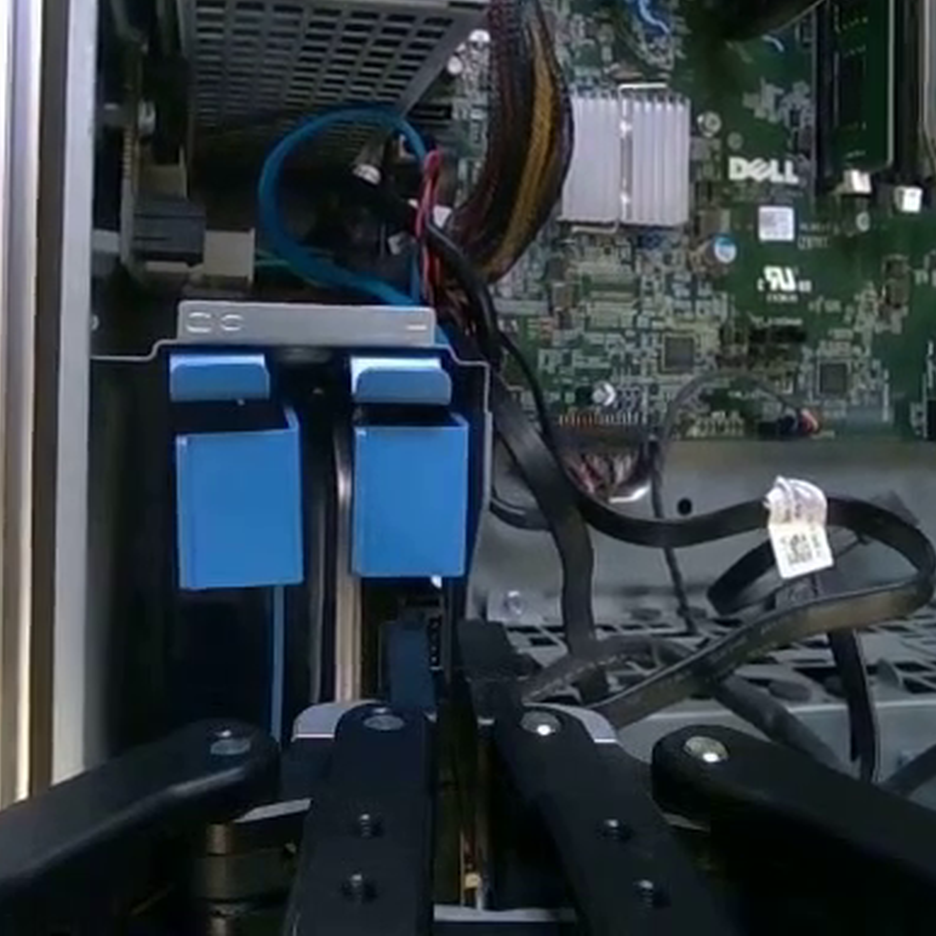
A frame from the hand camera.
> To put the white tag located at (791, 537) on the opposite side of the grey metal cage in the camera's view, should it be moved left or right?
left
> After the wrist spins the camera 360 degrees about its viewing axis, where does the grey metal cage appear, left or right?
left
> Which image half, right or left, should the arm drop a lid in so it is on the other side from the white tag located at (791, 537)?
left
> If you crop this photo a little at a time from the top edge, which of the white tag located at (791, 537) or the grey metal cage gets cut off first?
the grey metal cage
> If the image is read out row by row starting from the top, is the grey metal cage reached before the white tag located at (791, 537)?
yes
